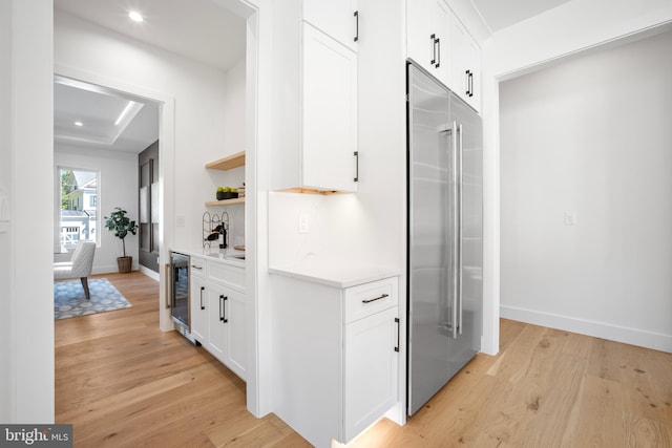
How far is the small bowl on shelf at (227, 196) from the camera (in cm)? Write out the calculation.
Opposite edges: (216, 196), (238, 194)
Actual span ≈ 22.7 cm
Span in pixels = √((238 − 216)² + (196 − 194)²) = 22 px
Focal length ≈ 300 px
Depth = focal length × actual span / span in pixels = 300 × 22.7 / 22 = 309.5 cm
